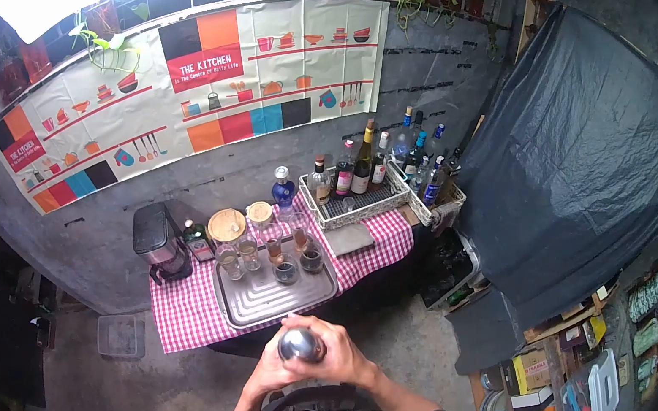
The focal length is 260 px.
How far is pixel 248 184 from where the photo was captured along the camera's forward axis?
1.00m

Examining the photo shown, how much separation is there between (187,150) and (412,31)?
0.91m

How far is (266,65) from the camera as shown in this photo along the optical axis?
0.68 meters

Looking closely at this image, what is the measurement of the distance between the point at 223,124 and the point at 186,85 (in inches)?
7.65

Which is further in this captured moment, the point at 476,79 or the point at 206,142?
the point at 476,79

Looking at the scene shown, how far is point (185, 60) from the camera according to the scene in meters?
0.55

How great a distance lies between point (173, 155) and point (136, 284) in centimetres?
90.9

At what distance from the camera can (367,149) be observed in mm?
992

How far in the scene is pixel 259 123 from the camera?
2.676 ft

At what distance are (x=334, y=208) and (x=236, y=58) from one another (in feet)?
2.24

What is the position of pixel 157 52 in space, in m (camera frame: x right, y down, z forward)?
(-0.442, -0.401, 0.483)

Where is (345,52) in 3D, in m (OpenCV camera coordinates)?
(0.064, -0.501, 0.749)

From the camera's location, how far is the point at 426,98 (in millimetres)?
1082

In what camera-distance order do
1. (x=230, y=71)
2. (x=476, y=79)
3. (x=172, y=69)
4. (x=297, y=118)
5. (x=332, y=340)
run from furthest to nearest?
(x=476, y=79)
(x=297, y=118)
(x=230, y=71)
(x=172, y=69)
(x=332, y=340)

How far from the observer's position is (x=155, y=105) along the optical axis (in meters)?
0.59

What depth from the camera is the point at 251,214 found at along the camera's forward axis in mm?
996

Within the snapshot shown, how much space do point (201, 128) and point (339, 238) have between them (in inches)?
24.89

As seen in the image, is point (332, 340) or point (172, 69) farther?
point (172, 69)

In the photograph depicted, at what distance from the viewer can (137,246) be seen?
69.3 centimetres

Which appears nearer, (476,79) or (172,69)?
(172,69)

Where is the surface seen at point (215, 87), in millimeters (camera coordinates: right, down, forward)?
(-329, -345, 655)

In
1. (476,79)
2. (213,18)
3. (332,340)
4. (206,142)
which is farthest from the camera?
(476,79)

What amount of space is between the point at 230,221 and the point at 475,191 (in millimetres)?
1095
